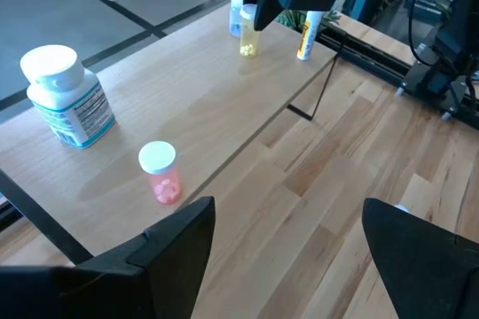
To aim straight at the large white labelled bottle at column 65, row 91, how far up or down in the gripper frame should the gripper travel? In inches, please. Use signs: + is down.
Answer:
-1.2
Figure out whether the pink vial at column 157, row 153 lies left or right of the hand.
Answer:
left
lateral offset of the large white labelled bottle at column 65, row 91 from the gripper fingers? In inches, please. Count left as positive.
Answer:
+6.9
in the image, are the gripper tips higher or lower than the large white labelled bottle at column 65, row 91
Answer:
lower
